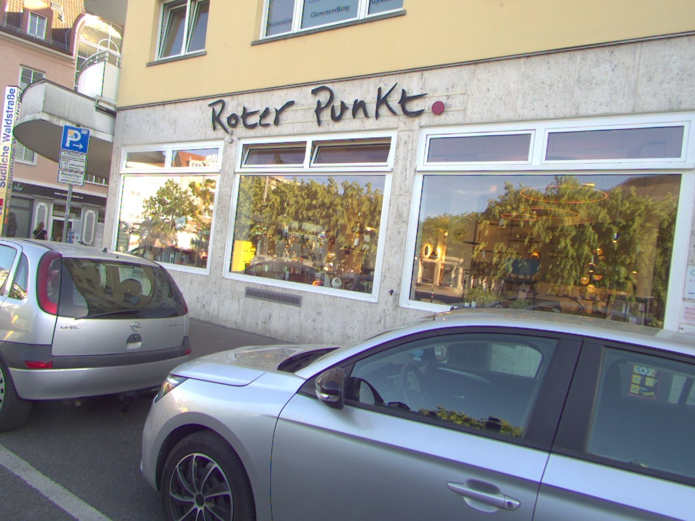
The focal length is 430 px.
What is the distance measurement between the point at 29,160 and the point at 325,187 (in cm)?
1903

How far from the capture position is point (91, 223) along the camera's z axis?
24.8 meters

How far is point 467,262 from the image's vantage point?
11411mm

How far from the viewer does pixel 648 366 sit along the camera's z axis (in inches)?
63.1

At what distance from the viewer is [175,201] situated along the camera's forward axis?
11.3 meters

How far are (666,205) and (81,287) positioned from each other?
27.6 ft

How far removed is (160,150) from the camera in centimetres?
924

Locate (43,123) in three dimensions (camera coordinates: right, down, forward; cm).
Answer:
(-661, -285, 903)

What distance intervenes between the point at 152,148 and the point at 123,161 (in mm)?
1052

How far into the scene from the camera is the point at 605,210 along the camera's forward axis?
12453 mm

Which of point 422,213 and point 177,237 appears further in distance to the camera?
point 177,237

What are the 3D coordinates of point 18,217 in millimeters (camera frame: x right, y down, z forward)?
(-18170, -2294, 22755)

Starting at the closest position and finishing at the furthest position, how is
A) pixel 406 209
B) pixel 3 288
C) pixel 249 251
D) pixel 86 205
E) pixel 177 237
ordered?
pixel 3 288 < pixel 406 209 < pixel 249 251 < pixel 177 237 < pixel 86 205

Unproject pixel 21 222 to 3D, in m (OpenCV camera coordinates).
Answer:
(-18.08, -2.01, 22.87)

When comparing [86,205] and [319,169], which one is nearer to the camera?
[319,169]

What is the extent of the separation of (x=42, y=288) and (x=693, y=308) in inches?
251

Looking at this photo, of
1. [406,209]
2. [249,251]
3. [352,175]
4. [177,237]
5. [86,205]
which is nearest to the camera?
[406,209]

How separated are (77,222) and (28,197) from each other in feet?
8.83

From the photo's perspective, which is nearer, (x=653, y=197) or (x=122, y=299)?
(x=122, y=299)

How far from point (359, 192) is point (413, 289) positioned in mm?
5947

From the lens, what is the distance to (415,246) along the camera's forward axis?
21.3 feet

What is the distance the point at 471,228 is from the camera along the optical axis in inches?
449

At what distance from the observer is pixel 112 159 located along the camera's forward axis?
38.9 ft
